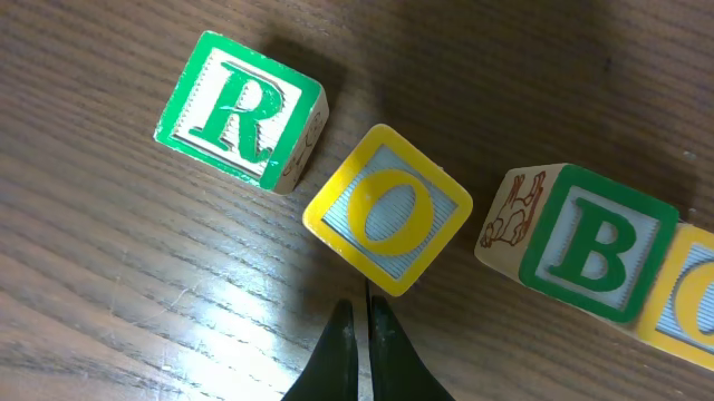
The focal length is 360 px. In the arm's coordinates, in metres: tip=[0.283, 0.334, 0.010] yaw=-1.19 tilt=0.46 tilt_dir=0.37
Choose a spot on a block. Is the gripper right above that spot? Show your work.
Block: pixel (387, 211)
Where the gripper would land: (352, 311)
Offset right in the image ≈ 0.008 m
Offset up in the image ≈ 0.032 m
Image right, in the arm's axes = (cos(yaw), sin(yaw)) = (cos(-1.19), sin(-1.19)) = (0.372, -0.928)
Image up, in the arm's axes = (-sin(yaw), cos(yaw)) = (0.928, 0.372)
Move = offset right * image right + offset up * image up = 0.008 * (0.372, -0.928) + 0.032 * (0.928, 0.372) = (0.033, 0.004) m
New position = tip + move = (0.283, 0.334) + (0.033, 0.004) = (0.316, 0.338) m
Distance to move = sqrt(0.033^2 + 0.004^2) = 0.033 m
Lined up (within 0.02 m)? 0.033 >= 0.02, so no
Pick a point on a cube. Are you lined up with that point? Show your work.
Cube: pixel (576, 235)
Where the gripper would land: (352, 311)
Offset right in the image ≈ 0.051 m
Offset up in the image ≈ 0.027 m
Image right, in the arm's axes = (cos(yaw), sin(yaw)) = (cos(-1.19), sin(-1.19)) = (0.372, -0.928)
Image up, in the arm's axes = (-sin(yaw), cos(yaw)) = (0.928, 0.372)
Move = offset right * image right + offset up * image up = 0.051 * (0.372, -0.928) + 0.027 * (0.928, 0.372) = (0.044, -0.037) m
New position = tip + move = (0.283, 0.334) + (0.044, -0.037) = (0.327, 0.297) m
Distance to move = sqrt(0.044^2 + (-0.037)^2) = 0.057 m
Lined up (within 0.02 m)? 0.057 >= 0.02, so no
